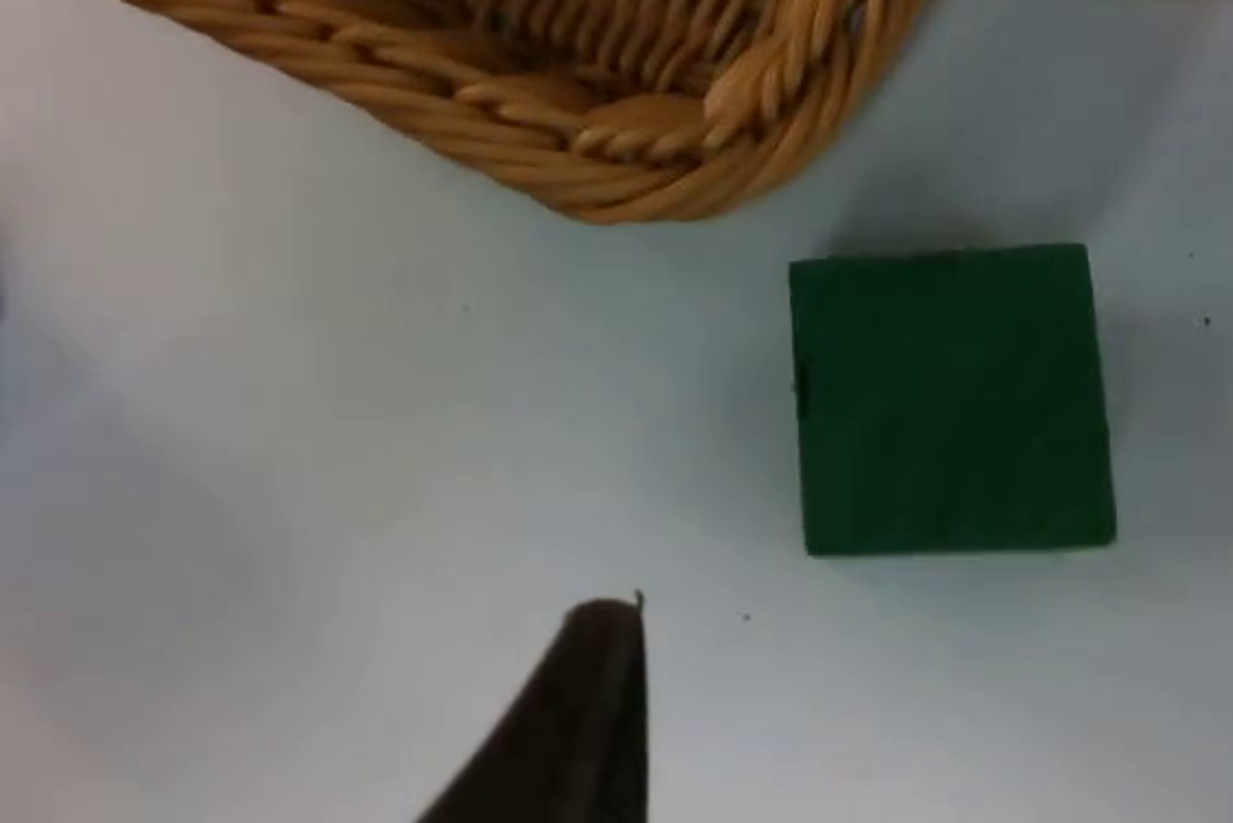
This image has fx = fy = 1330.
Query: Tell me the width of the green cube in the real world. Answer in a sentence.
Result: Measured across, the green cube comes to 4.8 cm.
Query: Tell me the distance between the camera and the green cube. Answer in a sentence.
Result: The green cube appears at a camera distance of 21.5 cm.
